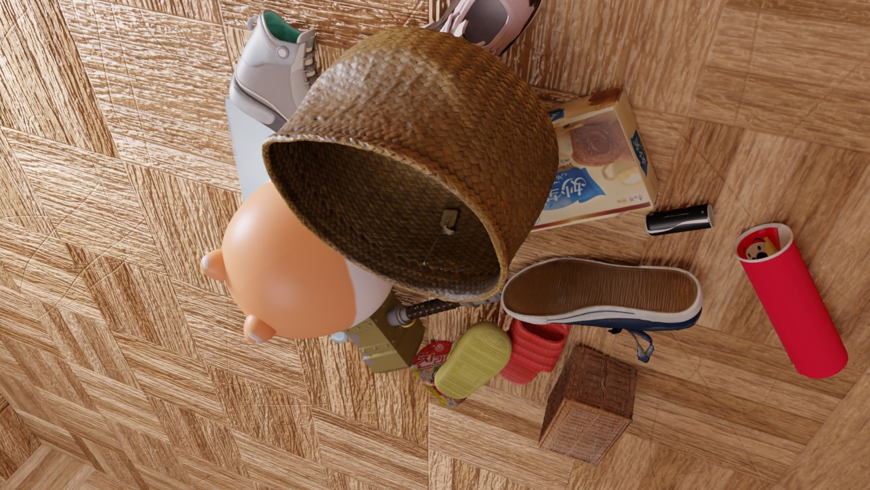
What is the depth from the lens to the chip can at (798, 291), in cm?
81.3
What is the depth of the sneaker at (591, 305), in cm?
94.6
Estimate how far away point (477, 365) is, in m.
1.060
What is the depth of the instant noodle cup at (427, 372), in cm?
121.9
